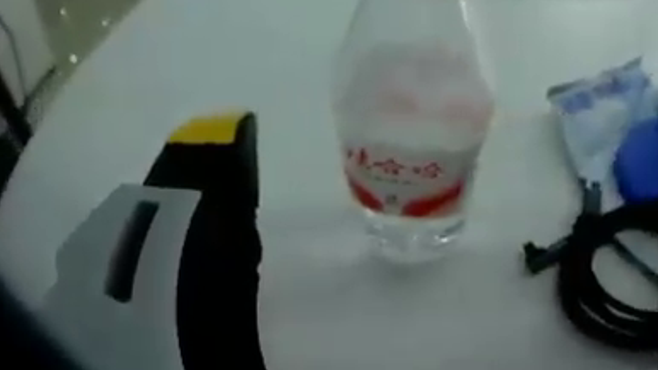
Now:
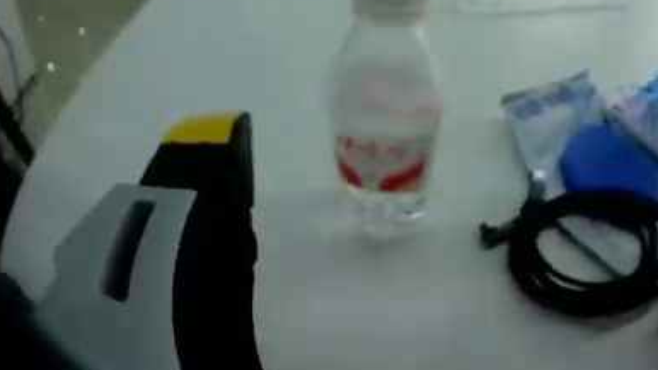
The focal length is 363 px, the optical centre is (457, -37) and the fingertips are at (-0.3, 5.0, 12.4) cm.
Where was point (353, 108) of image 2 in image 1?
[366, 104]
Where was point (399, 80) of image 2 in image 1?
[428, 62]
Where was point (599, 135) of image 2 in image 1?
[656, 133]
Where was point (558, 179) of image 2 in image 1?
[613, 187]
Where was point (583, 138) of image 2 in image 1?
[639, 137]
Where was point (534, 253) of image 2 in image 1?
[589, 277]
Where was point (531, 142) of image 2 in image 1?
[580, 140]
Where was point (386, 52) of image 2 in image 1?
[411, 24]
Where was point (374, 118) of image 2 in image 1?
[395, 118]
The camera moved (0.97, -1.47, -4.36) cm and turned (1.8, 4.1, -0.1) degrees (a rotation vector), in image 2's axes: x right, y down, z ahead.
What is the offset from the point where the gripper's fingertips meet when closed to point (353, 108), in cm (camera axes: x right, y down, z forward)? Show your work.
Same point in image 1: (366, 104)
Lens distortion: too large to triangulate
Depth by eye ≈ 13.5 cm
Right of the camera ≈ -4.2 cm
Down from the camera ≈ 5.9 cm
Offset = (right, down, depth) - fingertips = (-4.2, 5.9, 13.5) - (-0.3, 5.0, 12.4) = (-3.9, 0.9, 1.1) cm
Is that point where the fingertips would close? maybe
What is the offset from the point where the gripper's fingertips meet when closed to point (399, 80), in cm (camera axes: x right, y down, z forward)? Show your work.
Same point in image 1: (428, 62)
Lens distortion: small
Without the rotation = (428, 62) rotated by (-1.8, -4.1, 0.1) degrees = (401, 75)
Parallax in y = 75 - 80 = -5 px, too small to triangulate
Depth by eye ≈ 13.8 cm
Right of the camera ≈ -2.3 cm
Down from the camera ≈ 4.7 cm
Offset = (right, down, depth) - fingertips = (-2.3, 4.7, 13.8) - (-0.3, 5.0, 12.4) = (-2.0, -0.3, 1.4) cm
Is that point where the fingertips would close? maybe
